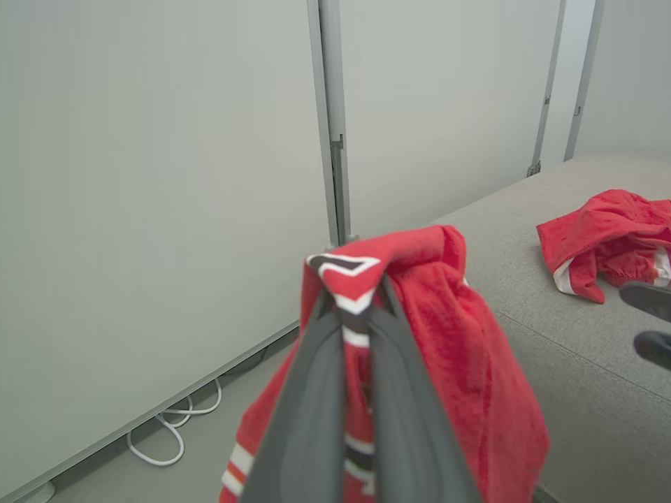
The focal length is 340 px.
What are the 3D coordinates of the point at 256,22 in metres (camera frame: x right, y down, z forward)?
(-0.134, -0.392, 0.575)

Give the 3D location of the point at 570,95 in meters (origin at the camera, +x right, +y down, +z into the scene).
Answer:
(0.920, -0.615, 1.223)

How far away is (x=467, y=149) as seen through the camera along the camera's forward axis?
109.0cm

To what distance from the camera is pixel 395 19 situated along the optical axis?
73.5 centimetres

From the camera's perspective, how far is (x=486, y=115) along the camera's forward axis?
3.552 ft

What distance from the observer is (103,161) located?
510mm

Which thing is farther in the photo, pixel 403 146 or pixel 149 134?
pixel 403 146

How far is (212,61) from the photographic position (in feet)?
1.82

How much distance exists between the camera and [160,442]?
0.71m

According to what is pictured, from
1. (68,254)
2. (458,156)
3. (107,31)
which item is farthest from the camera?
(458,156)

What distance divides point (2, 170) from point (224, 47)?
0.35 m

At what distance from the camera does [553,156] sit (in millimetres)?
1380

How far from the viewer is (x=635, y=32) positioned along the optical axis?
3.217ft

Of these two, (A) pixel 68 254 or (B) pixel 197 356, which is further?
(B) pixel 197 356

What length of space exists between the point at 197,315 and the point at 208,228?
7.01 inches

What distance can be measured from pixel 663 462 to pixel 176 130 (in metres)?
0.75

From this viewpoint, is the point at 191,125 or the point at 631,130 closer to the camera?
the point at 191,125

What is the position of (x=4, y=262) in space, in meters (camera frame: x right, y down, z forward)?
(-0.445, 0.015, 0.477)

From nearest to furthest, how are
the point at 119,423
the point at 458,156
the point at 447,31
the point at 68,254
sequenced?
the point at 68,254 < the point at 119,423 < the point at 447,31 < the point at 458,156

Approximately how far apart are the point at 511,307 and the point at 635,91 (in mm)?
1178

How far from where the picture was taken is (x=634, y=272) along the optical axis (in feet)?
1.28

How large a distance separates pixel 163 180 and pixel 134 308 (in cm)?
22.6

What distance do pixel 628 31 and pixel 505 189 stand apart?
0.83m
